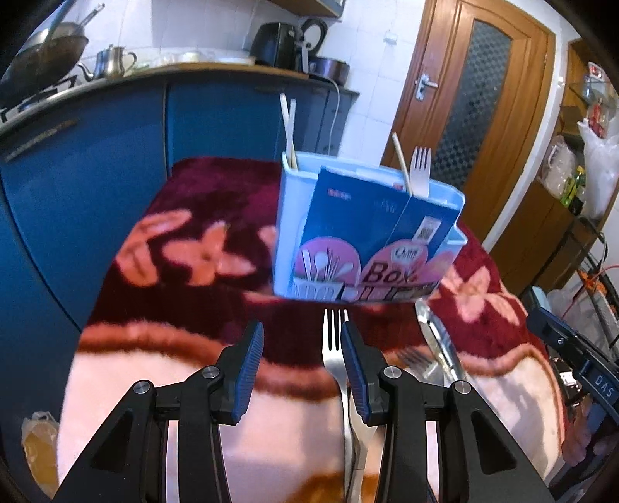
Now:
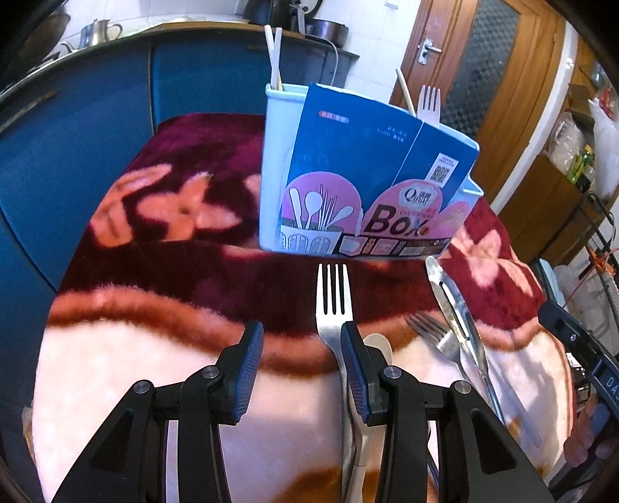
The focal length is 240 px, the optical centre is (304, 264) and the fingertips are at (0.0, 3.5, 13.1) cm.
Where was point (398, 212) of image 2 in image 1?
[390, 267]
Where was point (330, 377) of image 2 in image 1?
[334, 400]
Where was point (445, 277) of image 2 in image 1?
[432, 316]
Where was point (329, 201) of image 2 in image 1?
[334, 260]
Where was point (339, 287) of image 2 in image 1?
[341, 327]
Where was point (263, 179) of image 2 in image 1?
[280, 240]
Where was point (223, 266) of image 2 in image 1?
[244, 309]
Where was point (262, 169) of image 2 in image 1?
[279, 231]
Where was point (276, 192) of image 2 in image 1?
[290, 251]
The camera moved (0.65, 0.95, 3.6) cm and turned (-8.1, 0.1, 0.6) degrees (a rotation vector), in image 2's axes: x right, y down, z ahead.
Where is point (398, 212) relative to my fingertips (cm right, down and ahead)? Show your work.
Same point in image 1: (390, 267)
Lens distortion: too large to triangulate
Estimated depth ~ 15.1 cm
Right of the camera ~ 6.4 cm
Down from the camera ~ -3.5 cm
From the fingertips = (right, down, depth) - fingertips = (6.4, -3.5, 15.1) - (0.0, 3.5, 13.1) = (6.4, -7.0, 2.0) cm
Between the fingers? no
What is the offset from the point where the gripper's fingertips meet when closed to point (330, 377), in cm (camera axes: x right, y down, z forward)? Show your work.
Same point in image 1: (334, 400)
Lens distortion: too large to triangulate
Estimated depth ~ 12.6 cm
Right of the camera ~ 1.5 cm
Down from the camera ~ 6.4 cm
From the fingertips = (right, down, depth) - fingertips = (1.5, 6.4, 12.6) - (0.0, 3.5, 13.1) = (1.5, 2.9, -0.5) cm
Between the fingers? no
